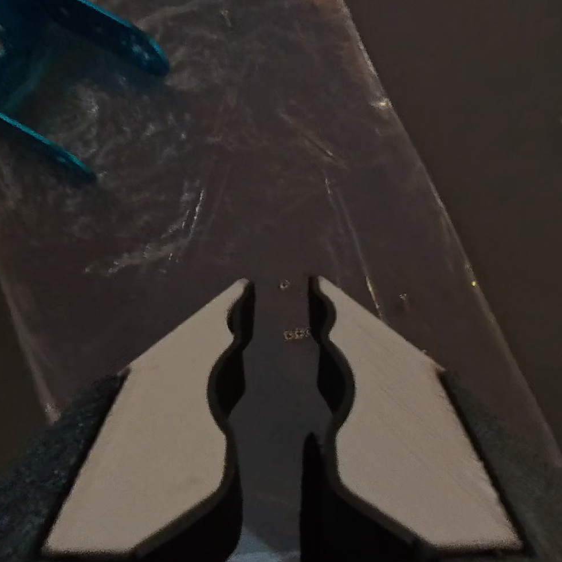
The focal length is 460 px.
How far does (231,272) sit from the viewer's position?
0.19 m

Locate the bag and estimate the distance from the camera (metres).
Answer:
(213, 77), 0.209 metres

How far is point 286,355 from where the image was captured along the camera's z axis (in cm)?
17.7

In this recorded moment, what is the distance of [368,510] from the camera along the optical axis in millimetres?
64

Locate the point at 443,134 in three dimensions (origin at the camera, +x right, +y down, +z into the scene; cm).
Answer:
(6.8, -6.0, 20.0)

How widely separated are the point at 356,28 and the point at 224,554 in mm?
213

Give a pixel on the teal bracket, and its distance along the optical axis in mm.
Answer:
(17, 59), 209 mm

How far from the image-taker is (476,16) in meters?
0.21

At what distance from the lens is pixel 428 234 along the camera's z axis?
0.19 metres

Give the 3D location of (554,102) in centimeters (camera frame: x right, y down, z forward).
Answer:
(11.6, -7.4, 20.3)

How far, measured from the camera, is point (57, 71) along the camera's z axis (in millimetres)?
211

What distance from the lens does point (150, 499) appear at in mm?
67

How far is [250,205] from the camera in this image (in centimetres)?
19.4
